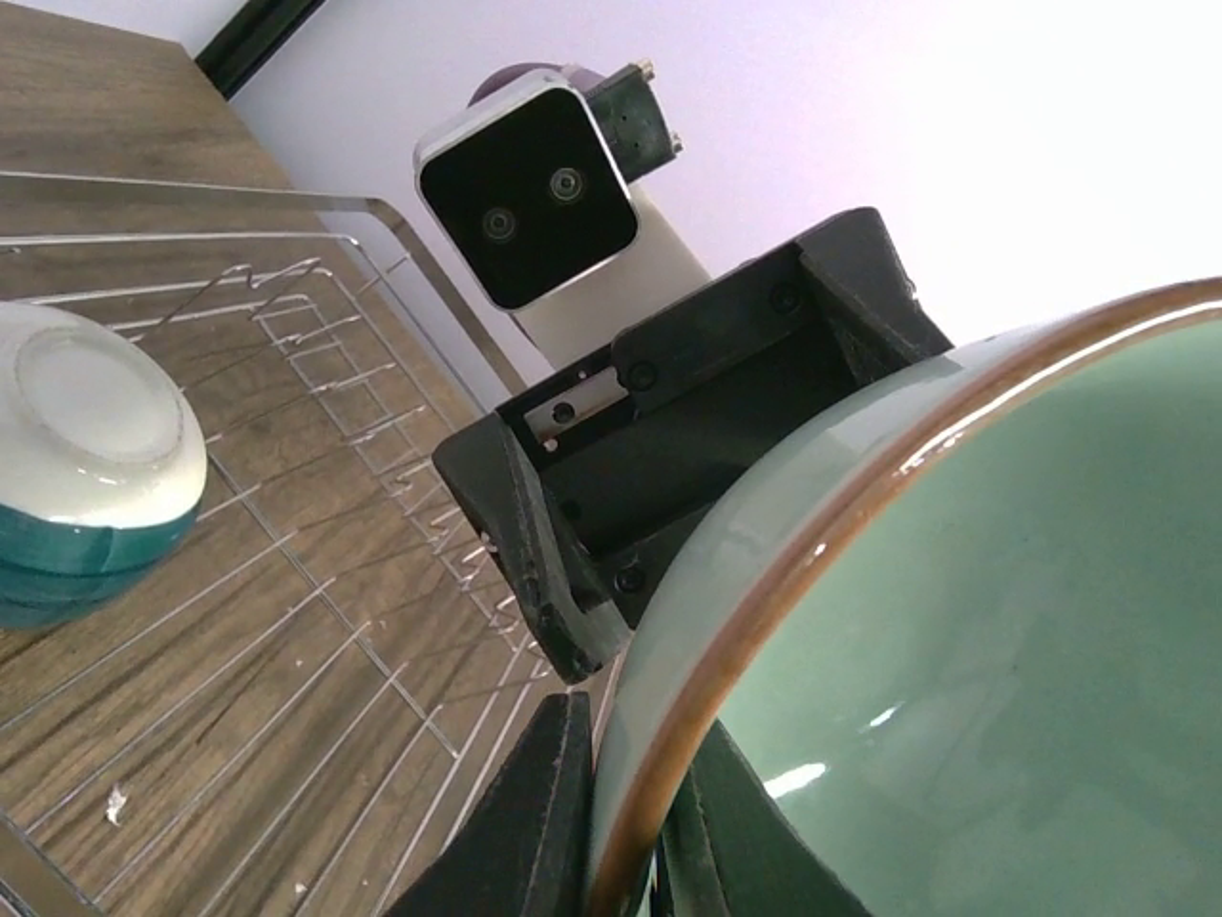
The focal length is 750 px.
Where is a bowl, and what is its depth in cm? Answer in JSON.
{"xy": [104, 469], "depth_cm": 24.3}
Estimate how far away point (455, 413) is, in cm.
66.4
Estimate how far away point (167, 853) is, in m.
0.28
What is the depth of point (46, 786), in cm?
26.0
